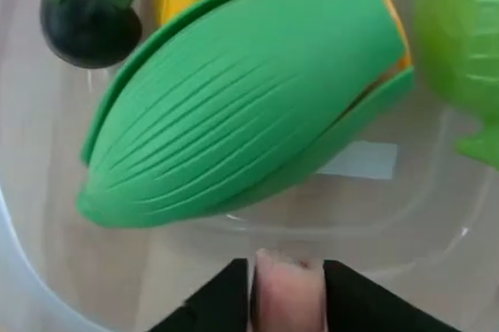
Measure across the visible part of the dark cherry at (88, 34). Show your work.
Real size: about 2.6 cm
Endpoints: (44, 34), (141, 34)
Apparent size = 141 - 44 = 97 px
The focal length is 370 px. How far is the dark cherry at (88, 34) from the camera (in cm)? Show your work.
Distance from the camera = focal length * real size / apparent size = 370 * 2.6 / 97 = 9.9 cm
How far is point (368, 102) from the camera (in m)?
0.083
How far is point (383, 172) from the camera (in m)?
0.132
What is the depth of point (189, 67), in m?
0.078
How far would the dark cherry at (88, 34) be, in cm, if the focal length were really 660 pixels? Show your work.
Distance from the camera = focal length * real size / apparent size = 660 * 2.6 / 97 = 17.7 cm
